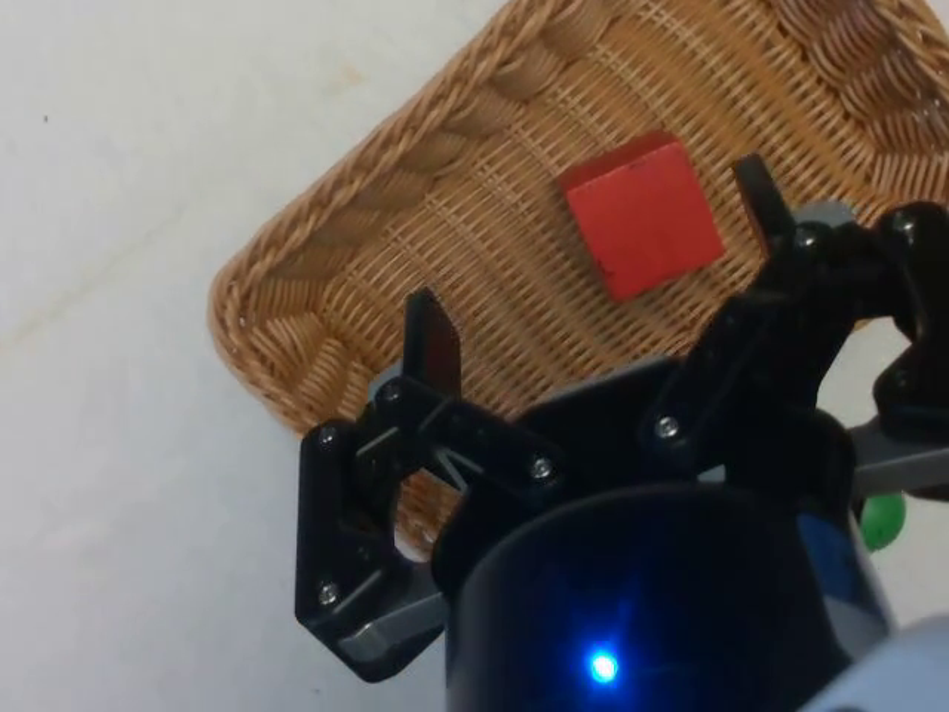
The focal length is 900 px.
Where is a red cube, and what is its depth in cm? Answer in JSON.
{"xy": [641, 208], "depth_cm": 35.8}
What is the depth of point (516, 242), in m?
0.414
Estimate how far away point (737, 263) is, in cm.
41.7
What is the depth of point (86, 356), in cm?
44.7
